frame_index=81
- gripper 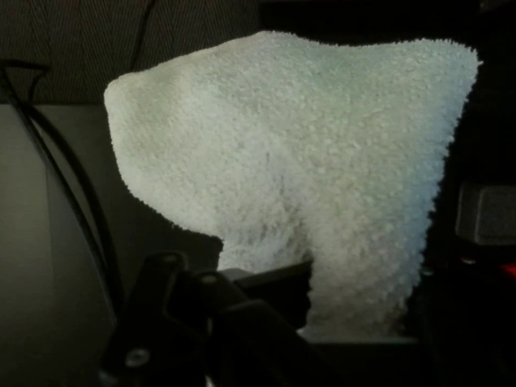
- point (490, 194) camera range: 33.0 centimeters
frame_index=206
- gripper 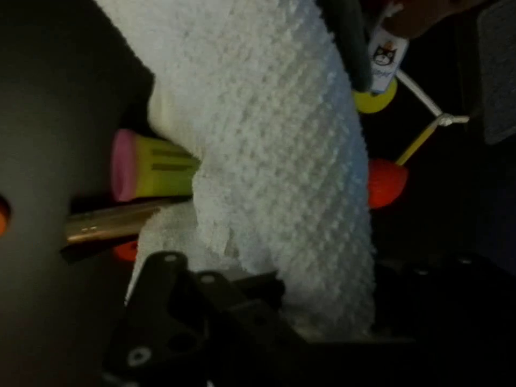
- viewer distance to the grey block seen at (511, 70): 31.9 centimeters
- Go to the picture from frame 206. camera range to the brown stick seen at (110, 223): 30.8 centimeters
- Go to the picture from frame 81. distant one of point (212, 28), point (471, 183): Point (212, 28)
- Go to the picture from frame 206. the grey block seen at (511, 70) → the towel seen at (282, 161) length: 28.4 centimeters
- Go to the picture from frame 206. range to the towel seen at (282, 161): 12.7 centimeters
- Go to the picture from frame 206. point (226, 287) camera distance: 11.1 centimeters
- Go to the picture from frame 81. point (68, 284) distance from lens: 34.4 centimeters
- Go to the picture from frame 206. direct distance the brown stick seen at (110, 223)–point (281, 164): 22.2 centimeters
